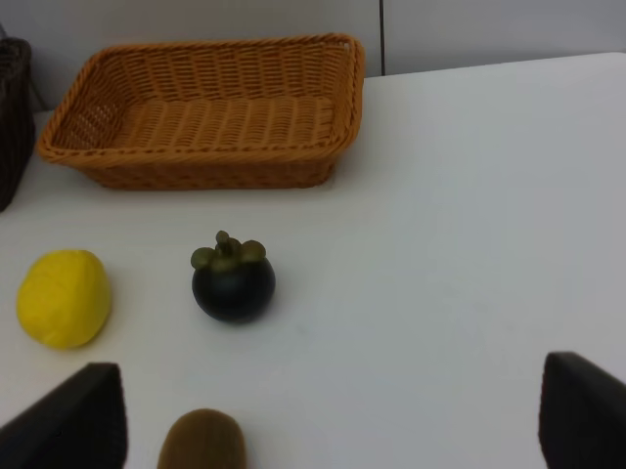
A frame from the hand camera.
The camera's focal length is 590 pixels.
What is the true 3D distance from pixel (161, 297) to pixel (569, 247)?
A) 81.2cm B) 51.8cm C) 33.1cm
C) 33.1cm

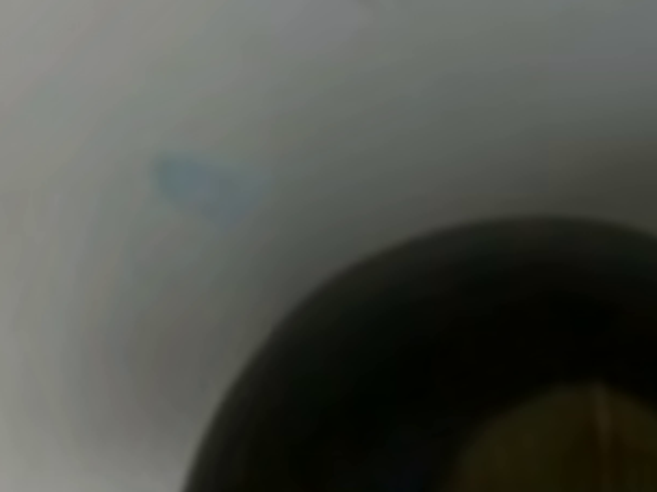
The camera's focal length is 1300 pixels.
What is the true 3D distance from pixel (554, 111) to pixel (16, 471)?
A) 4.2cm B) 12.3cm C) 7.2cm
C) 7.2cm

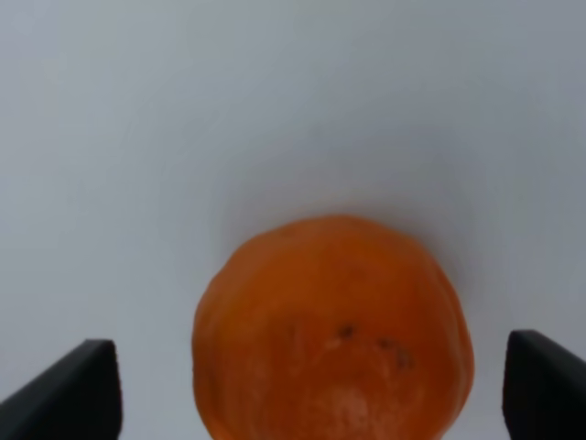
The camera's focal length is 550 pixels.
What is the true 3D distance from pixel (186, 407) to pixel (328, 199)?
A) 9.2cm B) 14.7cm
A) 9.2cm

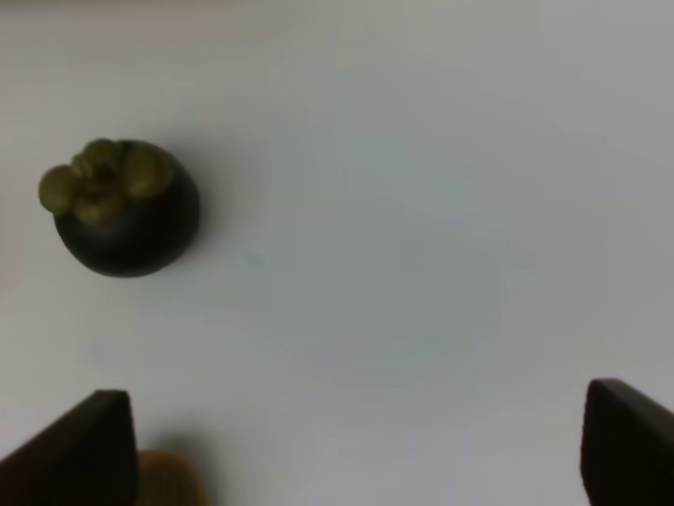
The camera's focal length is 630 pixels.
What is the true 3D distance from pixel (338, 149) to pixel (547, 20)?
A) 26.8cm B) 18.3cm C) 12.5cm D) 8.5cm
C) 12.5cm

